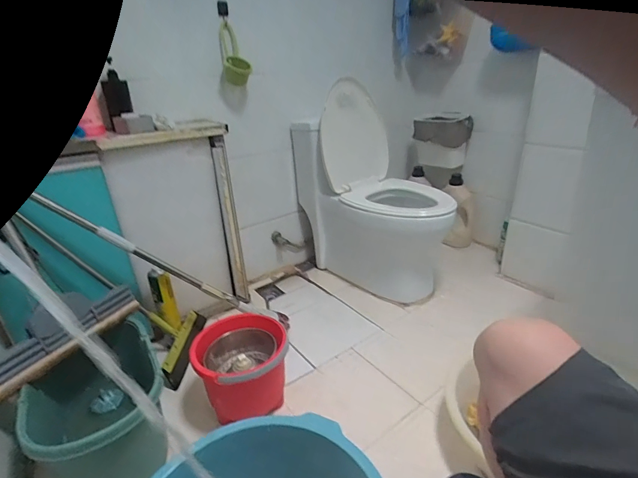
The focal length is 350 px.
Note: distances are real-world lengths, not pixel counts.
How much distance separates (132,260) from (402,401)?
2.885 feet

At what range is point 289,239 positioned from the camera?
4.998ft

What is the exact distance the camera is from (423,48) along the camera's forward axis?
1.199 m

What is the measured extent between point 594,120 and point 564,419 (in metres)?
0.676

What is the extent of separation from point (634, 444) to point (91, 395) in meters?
1.113

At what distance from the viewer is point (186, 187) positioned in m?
1.109

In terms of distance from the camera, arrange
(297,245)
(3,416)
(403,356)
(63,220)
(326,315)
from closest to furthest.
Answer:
(3,416) < (63,220) < (403,356) < (326,315) < (297,245)

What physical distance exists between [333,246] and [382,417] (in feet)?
2.209

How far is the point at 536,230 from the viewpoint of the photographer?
45.70 inches

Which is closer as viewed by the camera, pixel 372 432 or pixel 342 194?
pixel 372 432

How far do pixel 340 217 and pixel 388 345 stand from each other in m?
0.488

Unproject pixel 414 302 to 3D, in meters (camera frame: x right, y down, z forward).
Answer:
(0.371, 0.247, 1.362)

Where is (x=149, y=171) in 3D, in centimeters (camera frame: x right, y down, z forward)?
(-50.6, -20.1, 104.0)

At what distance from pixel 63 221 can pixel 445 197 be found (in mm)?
1115

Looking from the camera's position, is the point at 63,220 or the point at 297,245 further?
the point at 297,245

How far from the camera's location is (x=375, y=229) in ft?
3.952

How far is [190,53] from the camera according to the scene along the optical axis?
1.090 meters

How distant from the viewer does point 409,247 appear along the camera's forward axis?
4.020 feet

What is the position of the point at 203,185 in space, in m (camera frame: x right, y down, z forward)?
(-0.374, -0.174, 1.132)

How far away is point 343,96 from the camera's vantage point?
1211 mm

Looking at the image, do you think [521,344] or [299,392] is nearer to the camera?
[521,344]

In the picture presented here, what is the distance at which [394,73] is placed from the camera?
151.2cm

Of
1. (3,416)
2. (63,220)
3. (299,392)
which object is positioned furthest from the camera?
(299,392)
